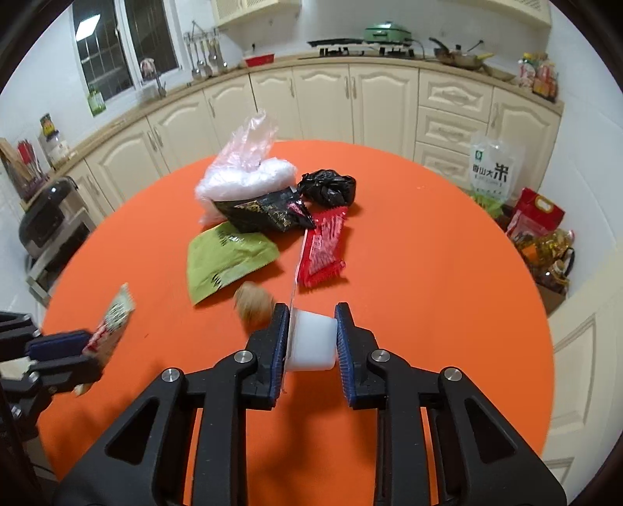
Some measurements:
### farther from camera: the rice bag at (491,167) or the red wrapper at (323,249)? Answer in a sentence.
The rice bag is the farther one.

### Depth-wise, how much farther is the black plastic bag at (329,187) than the peeled lid at (291,327) in centimetres? Tell me briefly.
Around 9.7 cm deeper.

### At what distance from the camera does point (139,95) appear in centimetres? Answer in a sentence.
Its depth is about 117.8 cm.

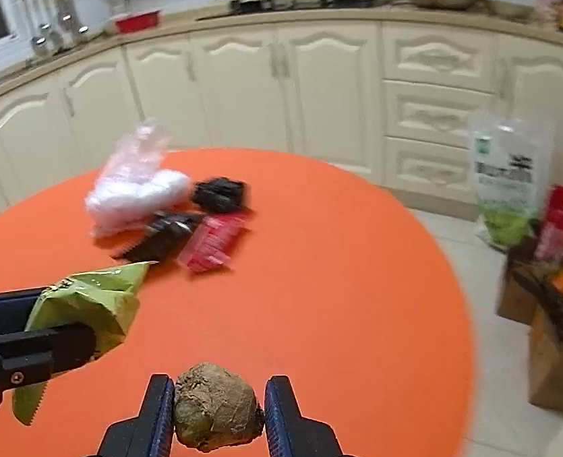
### farther from camera: the rice bag at (507,174) or the red wrapper at (214,245)? Answer in a sentence.
The rice bag is the farther one.

### Depth-wise, how much farther is point (19,22) than the black bag at (220,194) in centimetres? Tell me briefly.
Around 140.2 cm deeper.

### At what distance from the camera does the dark wrapper at (163,234) appear in centimetres? Answer in a sentence.
Its depth is about 32.7 cm.

